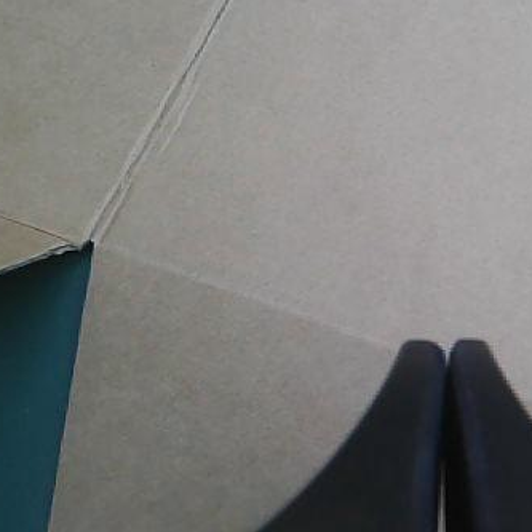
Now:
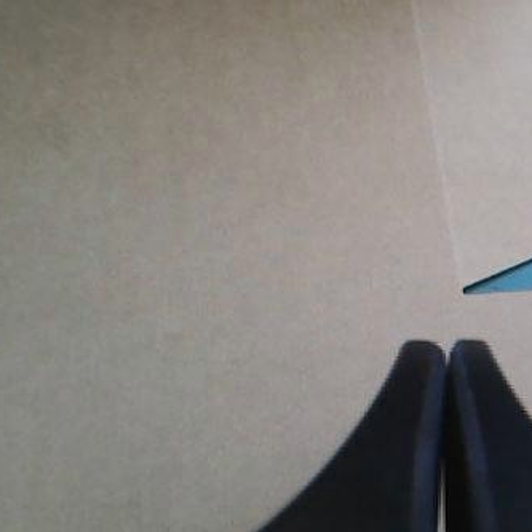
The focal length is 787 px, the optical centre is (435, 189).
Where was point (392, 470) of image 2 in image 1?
on the gripper
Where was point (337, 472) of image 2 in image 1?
on the gripper
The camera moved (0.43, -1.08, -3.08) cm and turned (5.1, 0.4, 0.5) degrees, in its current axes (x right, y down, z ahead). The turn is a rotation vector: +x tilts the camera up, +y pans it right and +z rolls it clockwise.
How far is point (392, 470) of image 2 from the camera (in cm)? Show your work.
Match in image 1: it moves with the camera, so can't triangulate
Estimated depth: about 8.2 cm
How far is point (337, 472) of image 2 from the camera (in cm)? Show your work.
Match in image 1: it moves with the camera, so can't triangulate
Estimated depth: about 8.2 cm
